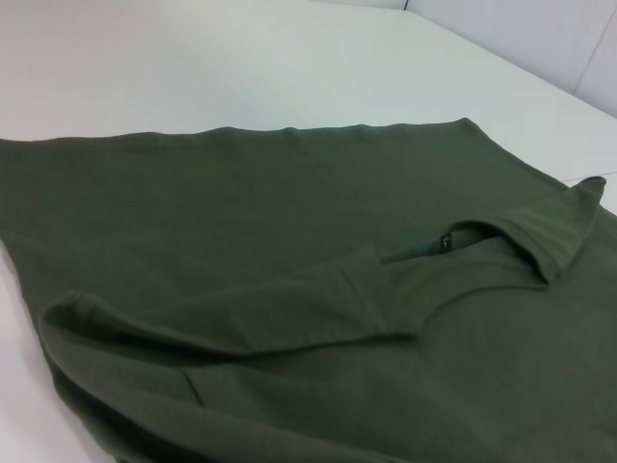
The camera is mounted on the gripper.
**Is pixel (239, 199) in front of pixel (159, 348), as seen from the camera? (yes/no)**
No.

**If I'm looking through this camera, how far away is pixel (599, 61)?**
89.8 cm.

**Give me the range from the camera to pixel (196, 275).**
35.0 cm.

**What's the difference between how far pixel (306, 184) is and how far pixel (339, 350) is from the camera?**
15.2 cm.

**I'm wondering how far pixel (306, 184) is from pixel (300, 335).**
17.8 cm.

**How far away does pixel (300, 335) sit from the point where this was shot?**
32.8 cm.

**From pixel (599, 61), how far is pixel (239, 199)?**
72.0 cm.

